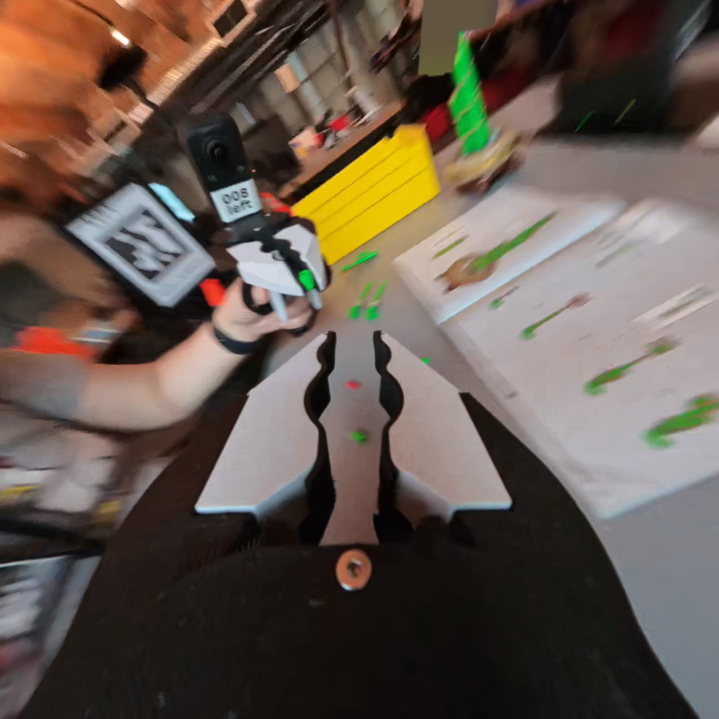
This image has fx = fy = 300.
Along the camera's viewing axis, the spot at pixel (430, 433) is 81 millimeters out.
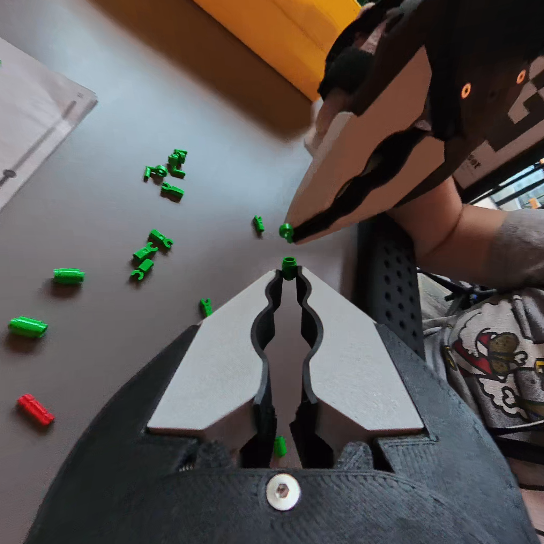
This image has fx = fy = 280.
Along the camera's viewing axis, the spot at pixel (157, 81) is 246 millimeters out.
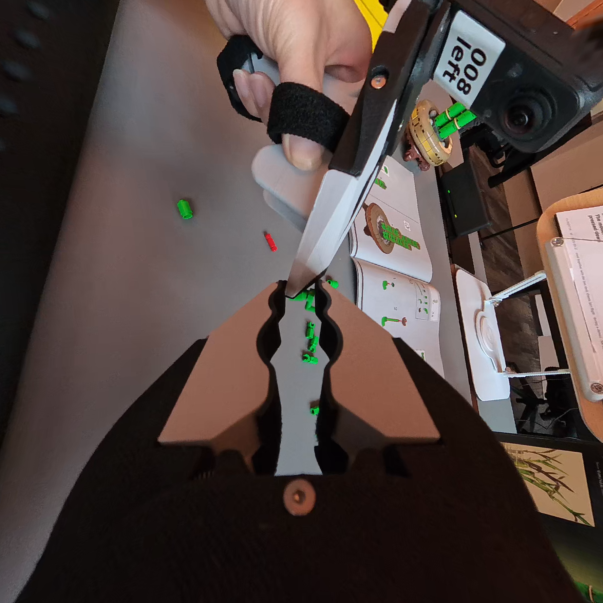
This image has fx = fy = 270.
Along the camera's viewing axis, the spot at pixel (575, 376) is 337 millimeters out.
